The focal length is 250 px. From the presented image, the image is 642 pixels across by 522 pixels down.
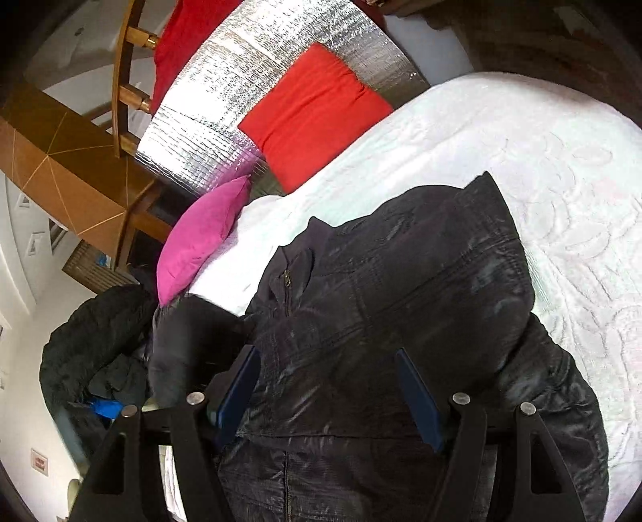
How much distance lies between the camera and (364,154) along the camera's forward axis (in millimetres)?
444

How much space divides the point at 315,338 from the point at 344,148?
19.59 inches

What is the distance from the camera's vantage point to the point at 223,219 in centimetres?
57.6

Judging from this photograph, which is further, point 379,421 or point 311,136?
point 311,136

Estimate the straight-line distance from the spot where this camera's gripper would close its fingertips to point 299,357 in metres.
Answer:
0.150

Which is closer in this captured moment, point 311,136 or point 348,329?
point 348,329

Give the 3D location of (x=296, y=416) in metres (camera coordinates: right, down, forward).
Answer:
(-0.030, 0.139, 0.229)

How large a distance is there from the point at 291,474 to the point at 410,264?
23.2cm

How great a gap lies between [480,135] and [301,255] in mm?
318

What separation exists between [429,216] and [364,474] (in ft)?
0.735

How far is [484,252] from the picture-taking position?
14.6cm

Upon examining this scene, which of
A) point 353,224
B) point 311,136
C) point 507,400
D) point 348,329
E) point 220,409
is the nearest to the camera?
point 220,409

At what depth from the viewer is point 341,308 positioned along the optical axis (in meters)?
0.255

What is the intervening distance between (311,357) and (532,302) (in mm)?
213

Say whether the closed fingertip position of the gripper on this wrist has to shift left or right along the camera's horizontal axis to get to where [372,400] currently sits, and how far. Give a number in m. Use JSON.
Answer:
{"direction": "right", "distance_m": 0.037}

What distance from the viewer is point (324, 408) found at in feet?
0.689

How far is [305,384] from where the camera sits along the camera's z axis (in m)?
0.243

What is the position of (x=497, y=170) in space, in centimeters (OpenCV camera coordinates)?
(19.1, -12.4, 20.5)

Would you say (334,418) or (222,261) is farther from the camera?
(222,261)

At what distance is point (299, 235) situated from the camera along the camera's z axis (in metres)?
0.428

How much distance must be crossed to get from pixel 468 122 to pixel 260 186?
2.551ft

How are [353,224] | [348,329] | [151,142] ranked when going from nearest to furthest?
[348,329], [353,224], [151,142]

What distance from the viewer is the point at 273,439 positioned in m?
0.233

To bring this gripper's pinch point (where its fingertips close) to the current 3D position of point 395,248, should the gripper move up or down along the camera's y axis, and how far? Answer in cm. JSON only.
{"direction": "up", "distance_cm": 6.8}

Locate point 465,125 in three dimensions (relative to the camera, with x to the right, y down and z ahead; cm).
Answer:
(20.8, -23.1, 26.8)

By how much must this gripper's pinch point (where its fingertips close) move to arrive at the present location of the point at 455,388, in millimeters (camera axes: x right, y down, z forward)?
(85, 33, 7)

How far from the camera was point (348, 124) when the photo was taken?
1.760 ft
